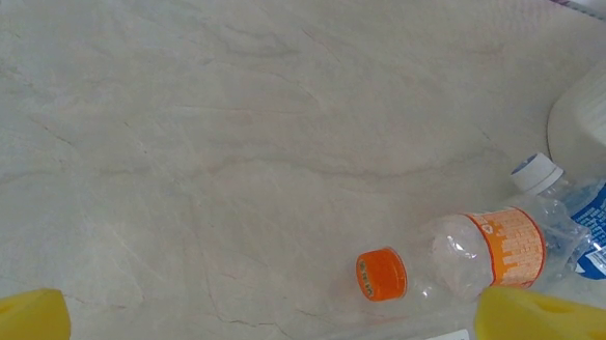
Prompt: are the fingers sitting to the right of the bottle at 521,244? Write 1 for yes and 0 for no.
Response: 0

Prompt: Which way, left or right, should the orange cap at 381,270 be dragged across the image to reach the bottle?
Response: Right

Prompt: Would the fingertips overshoot the level of the bottle were the gripper moved 2.1 in forward along its axis? Write 1 for yes and 0 for no.
Response: 0

